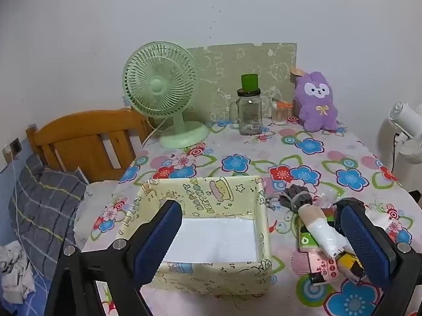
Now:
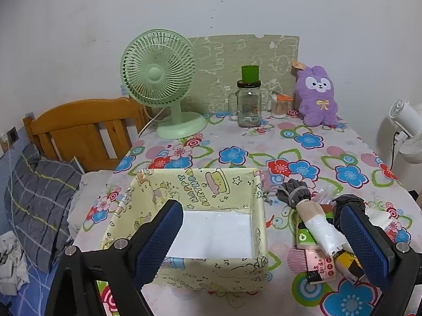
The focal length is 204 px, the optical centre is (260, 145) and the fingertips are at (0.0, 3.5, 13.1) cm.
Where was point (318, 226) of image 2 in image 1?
[319, 229]
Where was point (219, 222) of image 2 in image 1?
[224, 228]
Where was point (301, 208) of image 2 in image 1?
[303, 213]
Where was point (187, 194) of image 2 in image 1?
[192, 202]
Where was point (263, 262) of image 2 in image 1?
[267, 264]
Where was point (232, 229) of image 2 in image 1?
[237, 235]
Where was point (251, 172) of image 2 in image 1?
[254, 180]
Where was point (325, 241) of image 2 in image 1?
[327, 244]
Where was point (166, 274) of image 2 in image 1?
[175, 280]
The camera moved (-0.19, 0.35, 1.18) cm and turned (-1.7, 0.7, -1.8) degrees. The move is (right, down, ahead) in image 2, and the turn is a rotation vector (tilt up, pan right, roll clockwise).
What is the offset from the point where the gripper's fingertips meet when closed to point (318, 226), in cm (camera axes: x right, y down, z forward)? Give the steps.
In image 1: (319, 229)
Lens distortion: too large to triangulate
Estimated depth: about 25.7 cm
Right of the camera: about 8.0 cm
Down from the camera: about 11.2 cm
Offset = (right, down, depth) - fingertips = (8.0, 11.2, 25.7) - (0.0, 3.5, 13.1) = (8.0, 7.7, 12.6) cm
Is that point where the fingertips would close? no
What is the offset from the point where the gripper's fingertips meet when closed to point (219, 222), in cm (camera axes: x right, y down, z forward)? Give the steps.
In image 1: (224, 228)
Lens distortion: small
Corrected for the turn = (224, 228) rotated by (1.7, -0.7, 1.8) degrees = (219, 220)
Disparity in y = 220 - 222 = -2 px, too small to triangulate
Estimated depth: about 31.5 cm
Right of the camera: about -6.7 cm
Down from the camera: about 12.7 cm
Offset = (right, down, depth) - fingertips = (-6.7, 12.7, 31.5) - (0.0, 3.5, 13.1) = (-6.7, 9.2, 18.4) cm
Is that point where the fingertips would close? no
